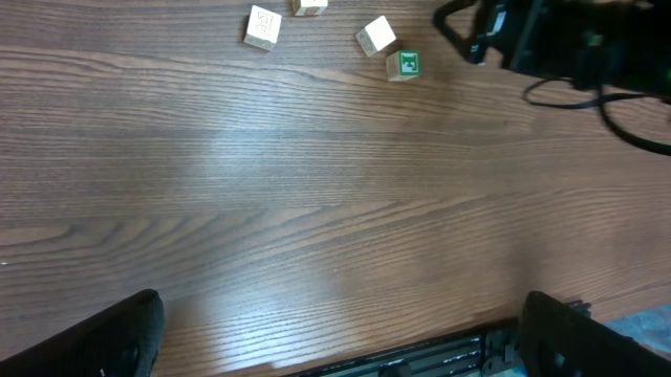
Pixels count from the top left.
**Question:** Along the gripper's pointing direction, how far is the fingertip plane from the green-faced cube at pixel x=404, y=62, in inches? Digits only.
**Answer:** 14.0

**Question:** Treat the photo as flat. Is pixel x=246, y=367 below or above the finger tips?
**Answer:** below

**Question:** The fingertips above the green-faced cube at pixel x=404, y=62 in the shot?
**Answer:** no

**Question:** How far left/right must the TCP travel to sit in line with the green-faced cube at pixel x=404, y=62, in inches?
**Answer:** 3.1 to the right

